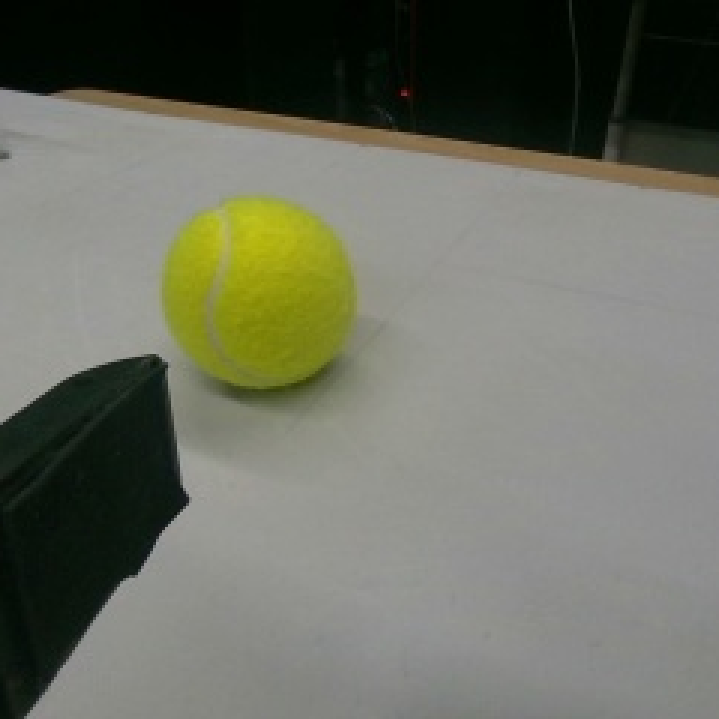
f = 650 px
Verify: width of the tennis ball > 10 centimetres? Answer: no
What distance separates the tennis ball from the camera? Roughly is fine. Answer: 20 centimetres
